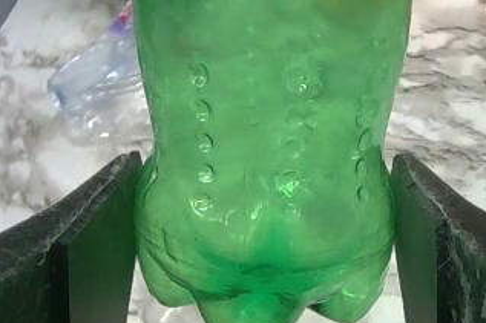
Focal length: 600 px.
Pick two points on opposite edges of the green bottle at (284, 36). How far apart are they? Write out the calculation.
Physical span ≈ 5.4 cm
Edge pixels: (137, 36), (407, 36)
Apparent span = 407 - 137 = 270 px
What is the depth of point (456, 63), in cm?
39.8
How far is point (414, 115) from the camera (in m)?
0.40
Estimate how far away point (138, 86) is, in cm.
56.3
